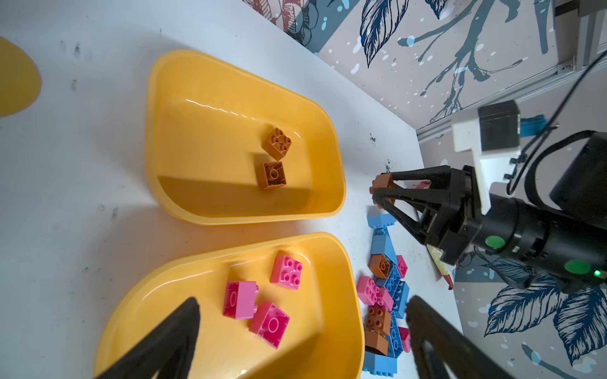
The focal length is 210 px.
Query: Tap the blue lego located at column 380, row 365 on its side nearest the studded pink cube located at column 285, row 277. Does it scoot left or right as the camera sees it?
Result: right
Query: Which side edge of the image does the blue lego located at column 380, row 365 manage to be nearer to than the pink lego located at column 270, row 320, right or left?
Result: right
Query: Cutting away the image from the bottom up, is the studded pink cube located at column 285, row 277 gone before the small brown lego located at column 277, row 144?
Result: yes
